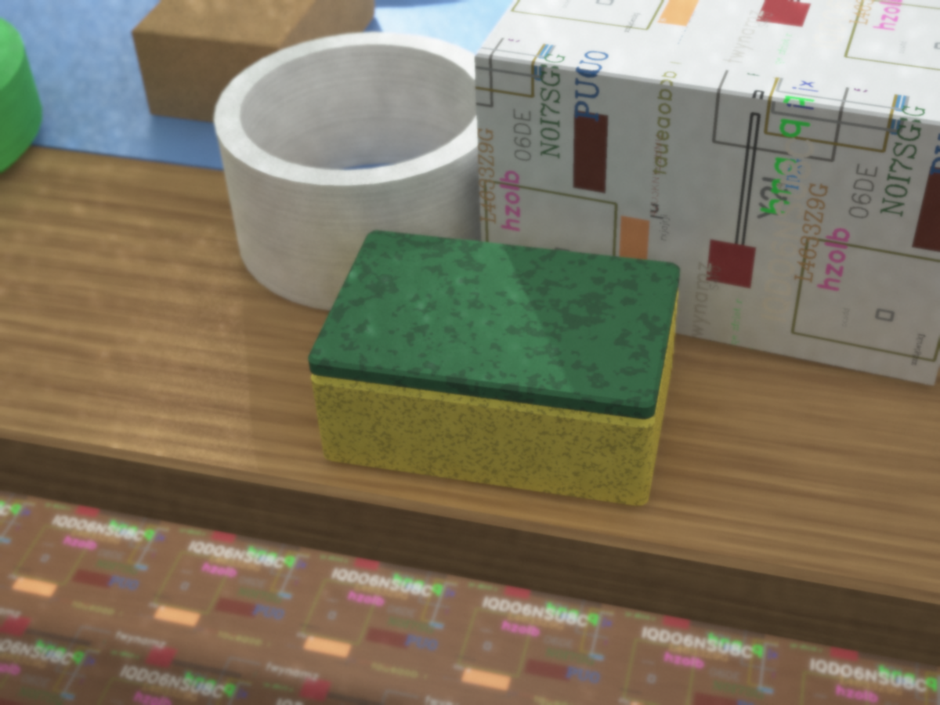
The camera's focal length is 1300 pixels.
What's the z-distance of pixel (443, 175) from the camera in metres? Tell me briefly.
Around 0.385 m.
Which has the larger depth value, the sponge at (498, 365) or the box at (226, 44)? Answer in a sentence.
The box, it's more distant.
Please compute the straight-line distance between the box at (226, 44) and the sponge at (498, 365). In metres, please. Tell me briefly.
roughly 0.203 m
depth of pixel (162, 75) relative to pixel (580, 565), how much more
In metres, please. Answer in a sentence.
The gap is 0.140 m.
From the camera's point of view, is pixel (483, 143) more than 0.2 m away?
Yes
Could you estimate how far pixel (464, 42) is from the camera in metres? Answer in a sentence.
I'd say 0.536 m.
